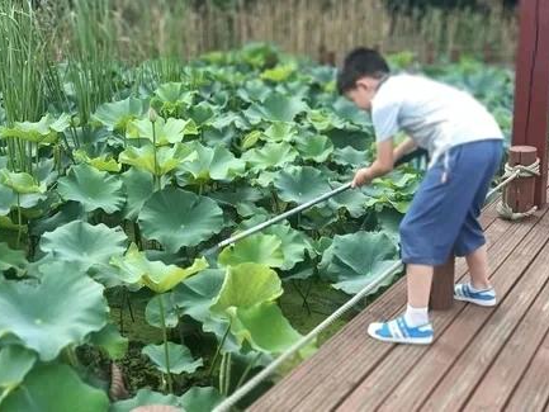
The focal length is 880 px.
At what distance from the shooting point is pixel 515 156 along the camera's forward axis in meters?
3.37

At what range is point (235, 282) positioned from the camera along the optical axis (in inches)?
91.2

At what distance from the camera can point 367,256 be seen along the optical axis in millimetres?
2863

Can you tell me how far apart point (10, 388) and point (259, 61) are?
6.44 m

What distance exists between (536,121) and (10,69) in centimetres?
202

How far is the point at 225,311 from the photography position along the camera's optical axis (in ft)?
7.49

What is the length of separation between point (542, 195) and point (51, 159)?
1997 mm

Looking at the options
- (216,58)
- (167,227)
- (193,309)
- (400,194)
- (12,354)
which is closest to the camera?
(12,354)

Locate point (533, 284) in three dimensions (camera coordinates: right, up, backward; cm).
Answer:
(80, -24, -271)

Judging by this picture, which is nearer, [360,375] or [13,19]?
[360,375]

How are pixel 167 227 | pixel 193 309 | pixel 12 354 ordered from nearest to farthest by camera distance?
pixel 12 354, pixel 193 309, pixel 167 227

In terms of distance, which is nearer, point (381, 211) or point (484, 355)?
point (484, 355)

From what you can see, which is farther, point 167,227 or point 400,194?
point 400,194

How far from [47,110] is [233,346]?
2.04 meters

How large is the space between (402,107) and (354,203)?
1.33m

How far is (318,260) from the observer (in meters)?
3.00

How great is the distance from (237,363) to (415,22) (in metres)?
8.70

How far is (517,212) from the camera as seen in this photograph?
3.40 m

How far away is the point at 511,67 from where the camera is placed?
10.4 metres

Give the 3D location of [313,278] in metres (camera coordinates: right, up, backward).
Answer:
(0.14, -0.25, -3.10)

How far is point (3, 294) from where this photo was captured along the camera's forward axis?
201 cm

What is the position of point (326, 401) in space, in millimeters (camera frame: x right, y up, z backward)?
(116, -435, -1965)

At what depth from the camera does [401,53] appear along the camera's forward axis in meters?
9.60
